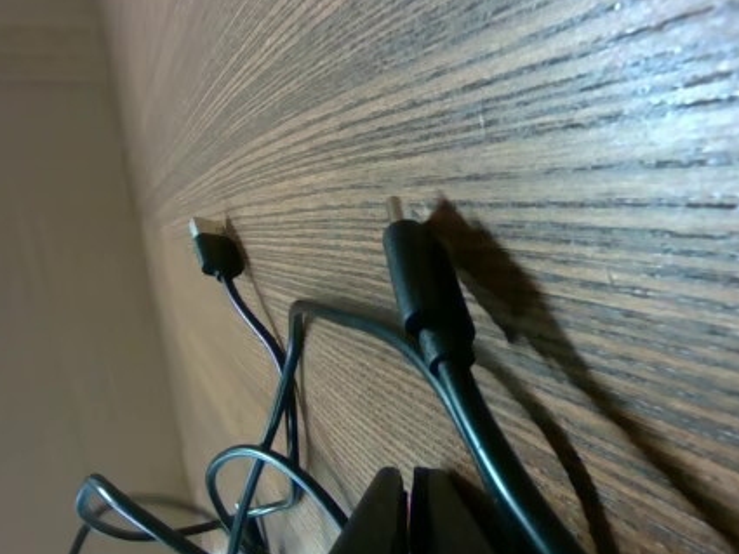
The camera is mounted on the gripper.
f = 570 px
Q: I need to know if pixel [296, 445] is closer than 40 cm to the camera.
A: yes
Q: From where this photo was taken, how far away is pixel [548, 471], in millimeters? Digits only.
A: 68
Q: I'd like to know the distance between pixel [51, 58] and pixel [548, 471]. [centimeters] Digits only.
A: 76.4
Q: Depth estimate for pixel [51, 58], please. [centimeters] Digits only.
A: 67.2
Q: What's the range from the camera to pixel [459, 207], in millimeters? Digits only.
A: 75
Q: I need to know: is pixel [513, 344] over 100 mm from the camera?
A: no
